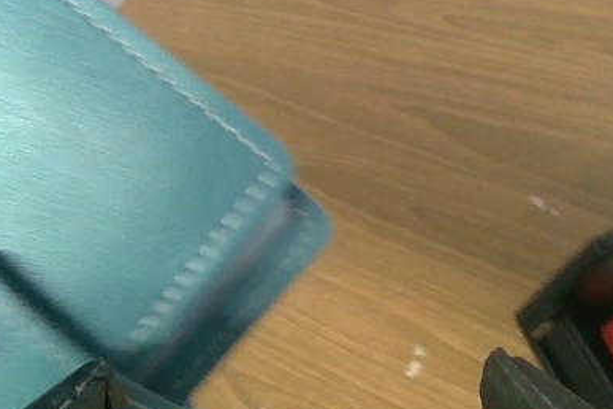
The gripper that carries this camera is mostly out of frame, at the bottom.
Quick one: fingertip distance to the card holder at (106, 211)? -> 1.6in
